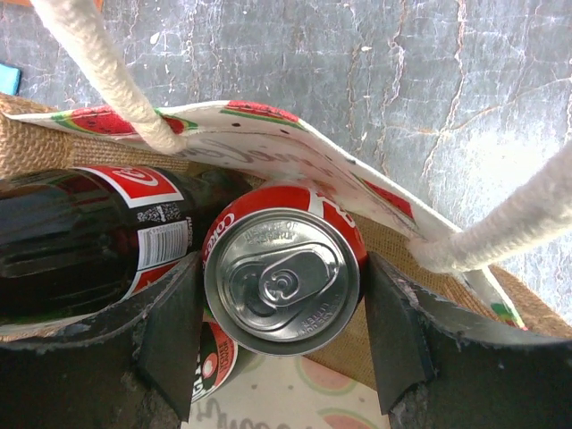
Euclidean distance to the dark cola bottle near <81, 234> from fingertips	3.0 inches
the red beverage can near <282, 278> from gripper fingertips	1.2 inches
